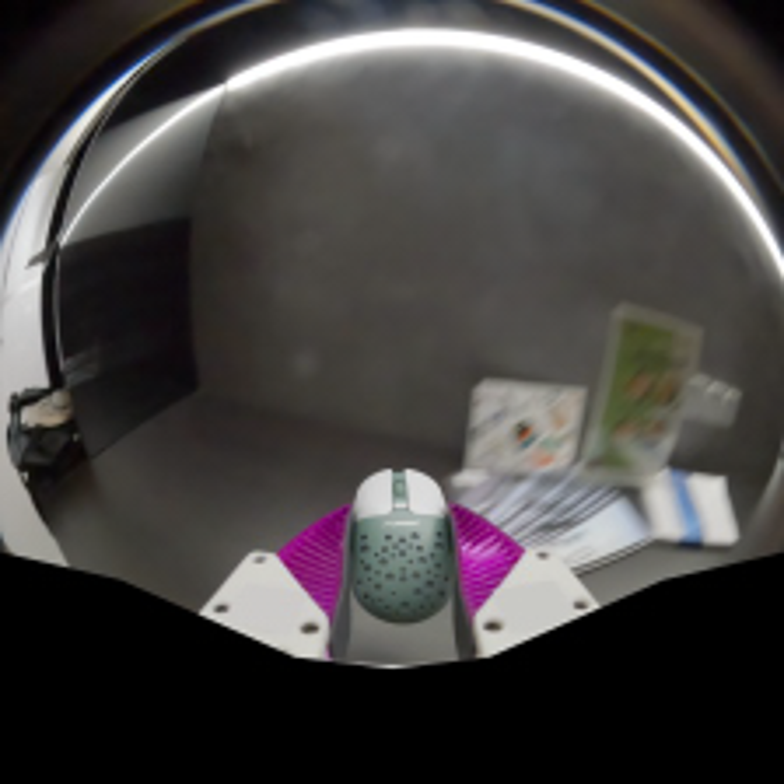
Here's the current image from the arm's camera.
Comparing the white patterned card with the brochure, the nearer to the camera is the brochure.
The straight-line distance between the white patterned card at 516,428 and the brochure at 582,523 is 0.20m.
